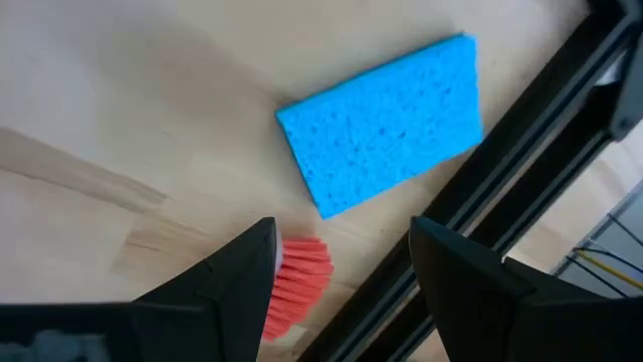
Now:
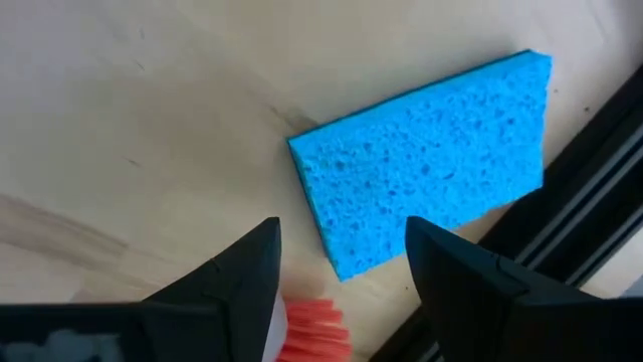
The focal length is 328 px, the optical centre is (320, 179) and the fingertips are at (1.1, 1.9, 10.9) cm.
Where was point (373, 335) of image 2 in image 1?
[355, 268]
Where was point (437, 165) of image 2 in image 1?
[391, 127]
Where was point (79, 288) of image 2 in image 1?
[131, 228]
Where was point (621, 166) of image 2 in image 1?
[550, 123]
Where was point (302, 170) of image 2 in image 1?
[286, 134]
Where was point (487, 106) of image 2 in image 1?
[427, 80]
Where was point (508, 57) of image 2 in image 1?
[443, 41]
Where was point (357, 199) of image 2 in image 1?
[329, 154]
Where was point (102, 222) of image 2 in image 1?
[148, 179]
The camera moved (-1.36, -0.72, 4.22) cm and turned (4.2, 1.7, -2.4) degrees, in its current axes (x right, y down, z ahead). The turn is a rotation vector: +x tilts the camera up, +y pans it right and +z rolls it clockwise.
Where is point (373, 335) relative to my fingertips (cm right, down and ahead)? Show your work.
In image 1: (355, 268)
Lens distortion: small
With the camera's turn undone = (355, 268) rotated by (-4.2, -1.7, 2.4) degrees = (342, 295)
Disparity in y = 295 - 335 = -40 px
Pixels from centre = 295 - 179 = 116 px
Depth = (focal length · move down - pixels from centre · move ahead) / disparity = (328 · (-0.72) - 116 · 4.22) / (-40) = (-236.16 - 489.52) / (-40) = -725.68 / (-40) = 18.1 cm
Right of the camera = (x - centre x) · depth / focal length = (373 - 320) · 18.1 / 328 = 2.9 cm
Down from the camera = (y - centre y) · depth / focal length = (335 - 179) · 18.1 / 328 = 8.6 cm
From the fingertips = (right, down, depth) - fingertips = (2.9, 8.6, 18.1) - (1.1, 1.9, 10.9) = (1.8, 6.7, 7.2) cm
Between the fingers? no
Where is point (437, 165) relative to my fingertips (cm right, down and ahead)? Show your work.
In image 1: (391, 127)
Lens distortion: small
With the camera's turn undone = (391, 127) rotated by (-4.2, -1.7, 2.4) degrees = (382, 154)
Disparity in x = 382 - 437 = -55 px
Pixels from centre = 382 - 320 = 62 px
Depth = (focal length · move right - pixels from centre · move ahead) / disparity = (328 · (-1.36) - 62 · 4.22) / (-55) = (-446.08 - 261.64) / (-55) = -707.72 / (-55) = 12.9 cm
Right of the camera = (x - centre x) · depth / focal length = (437 - 320) · 12.9 / 328 = 4.6 cm
Down from the camera = (y - centre y) · depth / focal length = (165 - 179) · 12.9 / 328 = -0.6 cm
From the fingertips = (right, down, depth) - fingertips = (4.6, -0.6, 12.9) - (1.1, 1.9, 10.9) = (3.5, -2.5, 2.0) cm
Between the fingers? no
